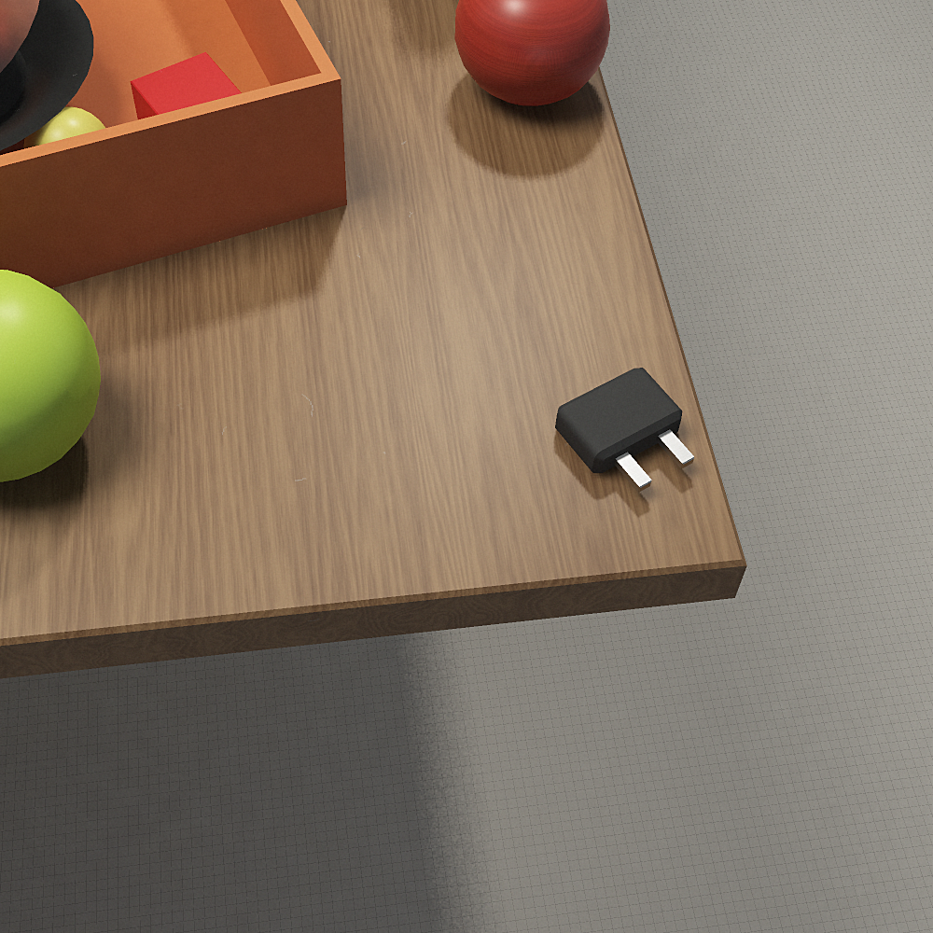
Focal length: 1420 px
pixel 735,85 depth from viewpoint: 207 centimeters
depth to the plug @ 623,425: 58 centimeters
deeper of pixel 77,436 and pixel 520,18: Pixel 520,18
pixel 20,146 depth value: 68 centimeters
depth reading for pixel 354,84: 72 centimeters
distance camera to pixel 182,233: 64 centimeters
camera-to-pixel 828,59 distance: 211 centimeters
